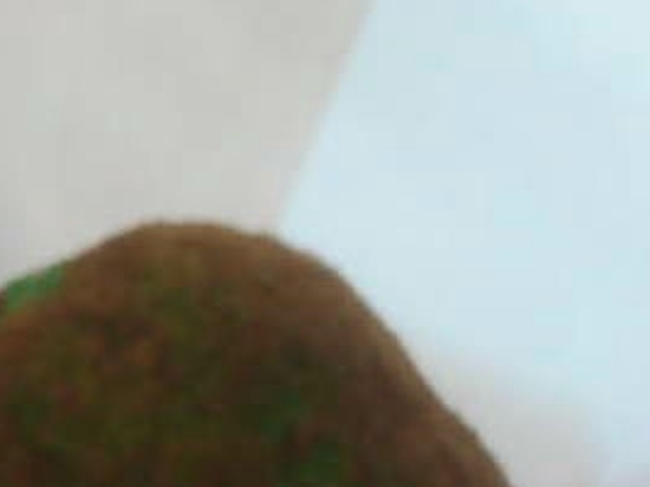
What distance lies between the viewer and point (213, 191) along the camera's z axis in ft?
0.99

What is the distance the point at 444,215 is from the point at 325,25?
0.207ft

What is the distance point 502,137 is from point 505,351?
0.196 ft

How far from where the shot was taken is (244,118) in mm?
305

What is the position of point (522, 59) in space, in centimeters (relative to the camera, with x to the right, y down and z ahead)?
(5.6, -5.3, 31.1)

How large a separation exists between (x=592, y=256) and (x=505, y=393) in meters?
0.04

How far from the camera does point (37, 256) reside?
29.7 cm

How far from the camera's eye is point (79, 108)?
302 millimetres

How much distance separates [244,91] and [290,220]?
38 millimetres

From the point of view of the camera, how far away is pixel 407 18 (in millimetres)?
310

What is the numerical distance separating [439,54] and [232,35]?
5.9cm

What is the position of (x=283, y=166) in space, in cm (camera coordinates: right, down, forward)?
(-1.1, -2.1, 30.4)

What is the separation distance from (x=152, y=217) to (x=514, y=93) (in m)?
0.11

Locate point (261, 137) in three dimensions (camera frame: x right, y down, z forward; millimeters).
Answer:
(-18, -29, 304)

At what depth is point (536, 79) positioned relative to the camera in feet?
1.02

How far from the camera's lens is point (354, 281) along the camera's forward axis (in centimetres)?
30.3

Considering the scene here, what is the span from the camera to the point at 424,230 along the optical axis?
1.002 feet

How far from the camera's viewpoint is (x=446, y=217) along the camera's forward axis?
1.004 ft
